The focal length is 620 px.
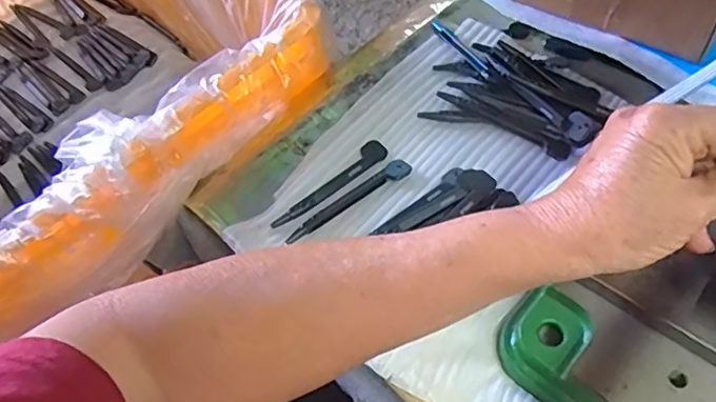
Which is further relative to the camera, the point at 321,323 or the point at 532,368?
the point at 532,368

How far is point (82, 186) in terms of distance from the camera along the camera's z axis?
39.2cm

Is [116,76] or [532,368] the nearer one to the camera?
[532,368]

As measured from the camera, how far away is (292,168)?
432 millimetres

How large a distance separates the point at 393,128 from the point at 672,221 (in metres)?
0.223

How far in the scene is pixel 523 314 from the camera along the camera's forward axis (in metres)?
0.348

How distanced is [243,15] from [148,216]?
0.193 m

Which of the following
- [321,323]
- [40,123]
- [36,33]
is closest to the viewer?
[321,323]

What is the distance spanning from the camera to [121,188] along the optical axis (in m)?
0.395

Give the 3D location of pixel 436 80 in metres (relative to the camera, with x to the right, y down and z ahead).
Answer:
(0.059, -0.091, 0.467)

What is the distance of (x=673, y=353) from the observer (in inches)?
12.08

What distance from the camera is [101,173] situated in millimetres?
392

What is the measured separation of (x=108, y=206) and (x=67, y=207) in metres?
0.024

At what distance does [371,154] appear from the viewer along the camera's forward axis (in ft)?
1.425

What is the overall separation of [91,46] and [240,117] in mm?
333

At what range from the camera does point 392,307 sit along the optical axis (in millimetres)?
273

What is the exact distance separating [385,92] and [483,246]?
222 millimetres

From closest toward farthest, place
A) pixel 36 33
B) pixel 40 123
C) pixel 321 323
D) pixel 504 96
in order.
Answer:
pixel 321 323
pixel 504 96
pixel 40 123
pixel 36 33

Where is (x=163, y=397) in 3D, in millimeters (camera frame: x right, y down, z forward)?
(-81, 82, 259)

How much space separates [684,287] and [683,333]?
23 mm

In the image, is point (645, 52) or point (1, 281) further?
point (645, 52)

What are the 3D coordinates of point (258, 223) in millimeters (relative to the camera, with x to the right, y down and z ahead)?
(-64, 14, 397)

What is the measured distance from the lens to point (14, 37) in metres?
0.708
